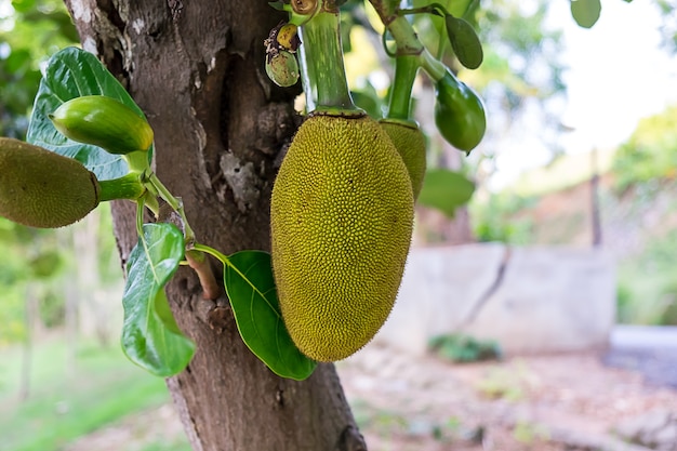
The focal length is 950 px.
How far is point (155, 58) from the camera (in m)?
1.05
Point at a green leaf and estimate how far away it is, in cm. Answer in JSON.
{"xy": [153, 303], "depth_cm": 83.2}
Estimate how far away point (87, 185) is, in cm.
86.9
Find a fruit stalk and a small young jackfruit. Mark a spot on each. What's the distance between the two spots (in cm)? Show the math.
Fruit stalk: at (324, 65), depth ~ 99.2 cm
Small young jackfruit: at (340, 233), depth ~ 94.4 cm
Offset across the image ~ 17.5 cm
Depth offset = 99.2 - 94.4 = 4.8 cm
Distance = sqrt(offset across the image**2 + depth offset**2) = sqrt(17.5**2 + 4.8**2) = 18.1 cm
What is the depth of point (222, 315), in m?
1.04
